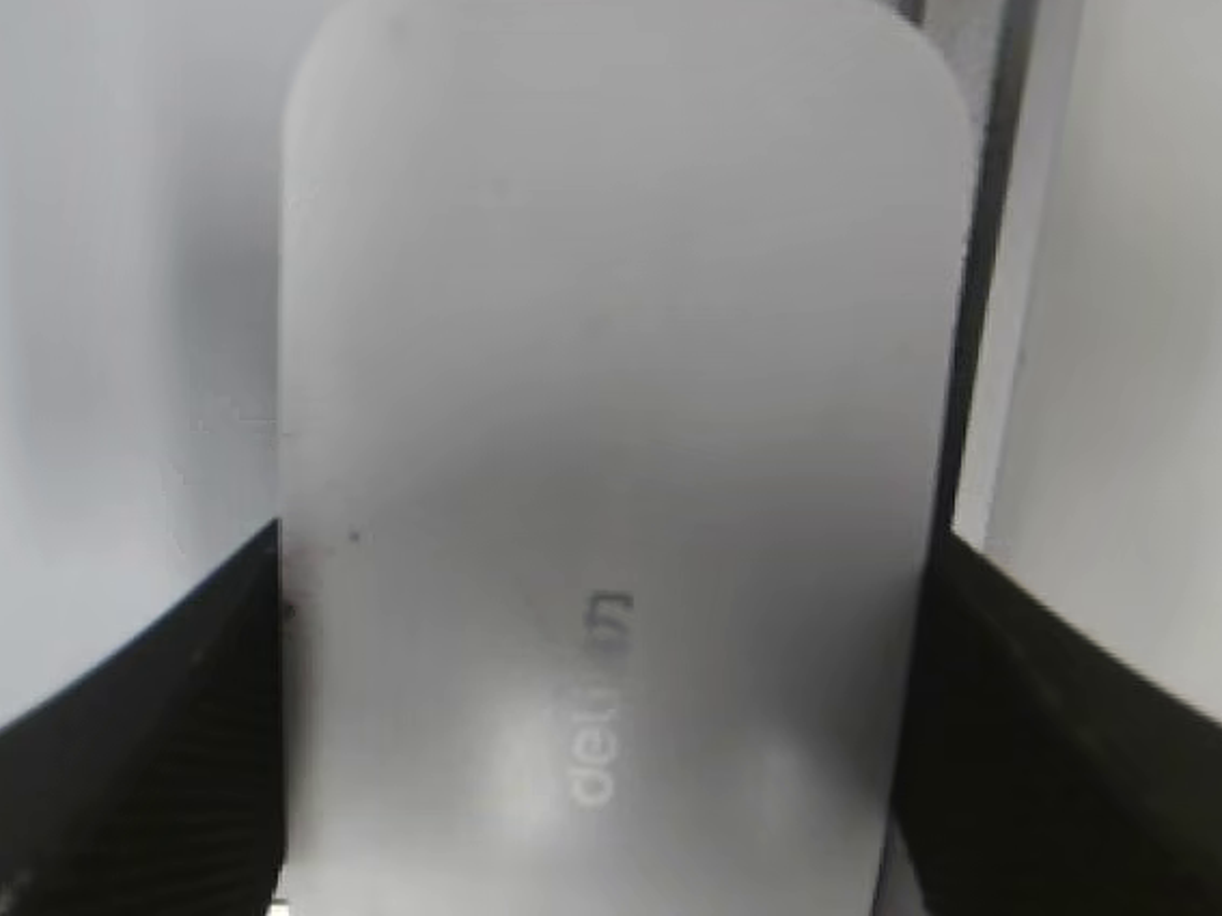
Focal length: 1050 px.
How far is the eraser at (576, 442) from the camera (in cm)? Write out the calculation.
Actual size ≈ 5.9 cm
Edge pixels: (280, 437), (937, 450)
Size in the image = √((937 - 280)² + (450 - 437)²) = 657 px
Distance from the camera = focal length × actual size / size in the image = 1050 × 5.9 / 657 = 9.4 cm
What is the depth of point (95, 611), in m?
0.14
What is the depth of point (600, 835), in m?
0.10
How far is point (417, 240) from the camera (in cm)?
9.1
